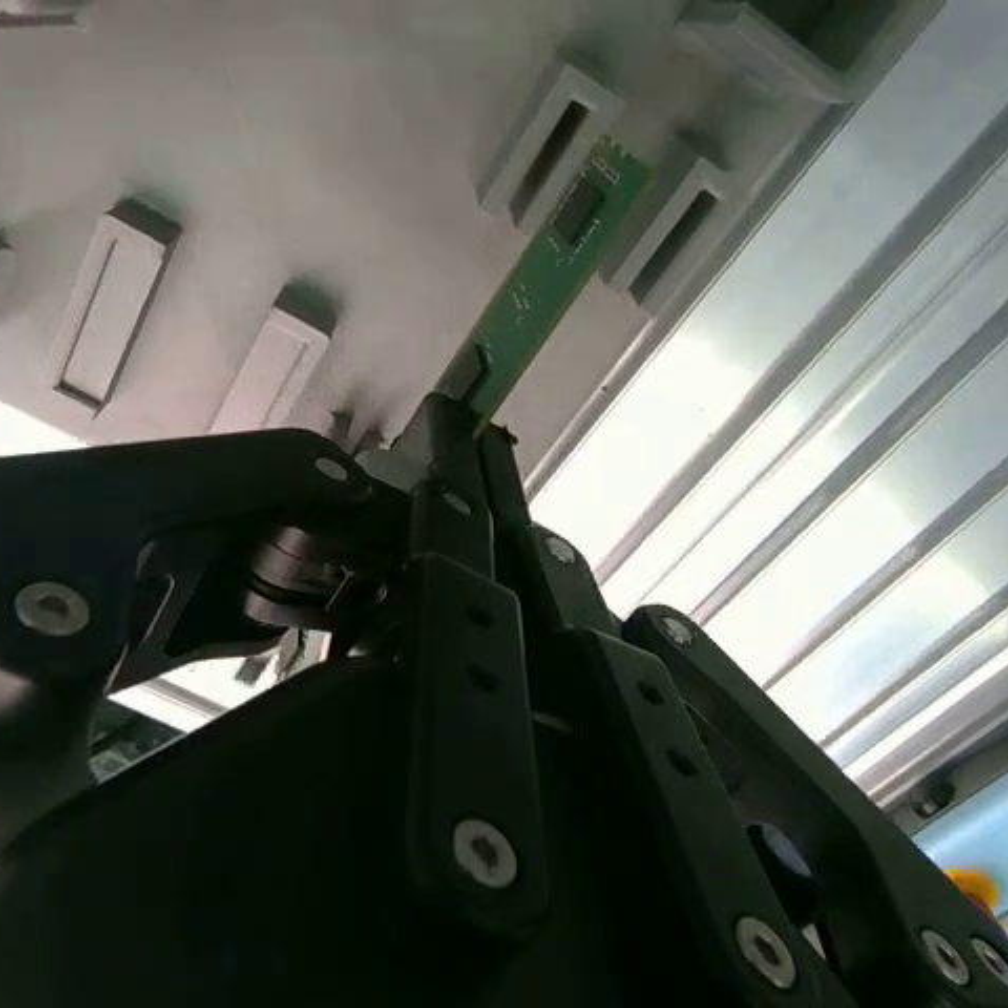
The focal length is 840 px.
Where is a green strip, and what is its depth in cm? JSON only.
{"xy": [565, 250], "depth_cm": 16.3}
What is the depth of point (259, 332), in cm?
22.3
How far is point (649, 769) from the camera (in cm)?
8.2
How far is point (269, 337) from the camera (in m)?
0.223
